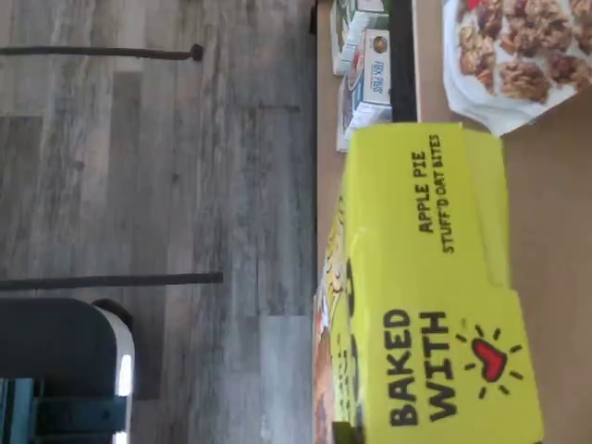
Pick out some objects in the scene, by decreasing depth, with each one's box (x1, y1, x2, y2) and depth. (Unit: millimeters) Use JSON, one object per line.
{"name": "small white box", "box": [330, 0, 388, 75], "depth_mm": 923}
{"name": "small white box", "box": [337, 30, 392, 152], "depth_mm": 849}
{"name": "granola bag", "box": [443, 0, 592, 135], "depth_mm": 295}

